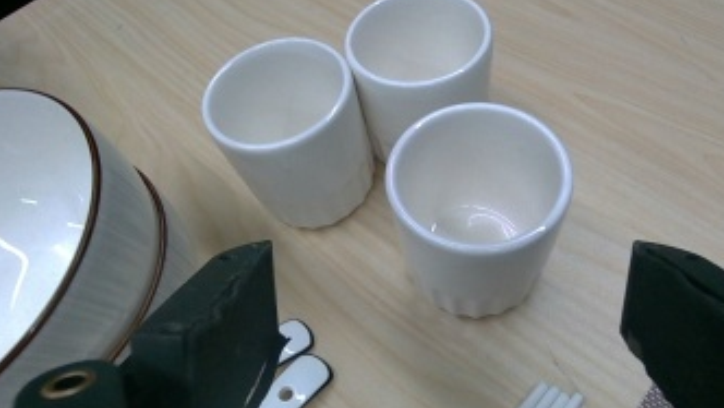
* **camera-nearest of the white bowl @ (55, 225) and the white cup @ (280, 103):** the white bowl
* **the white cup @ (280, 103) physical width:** 57 millimeters
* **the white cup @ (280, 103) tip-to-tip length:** 84 millimeters
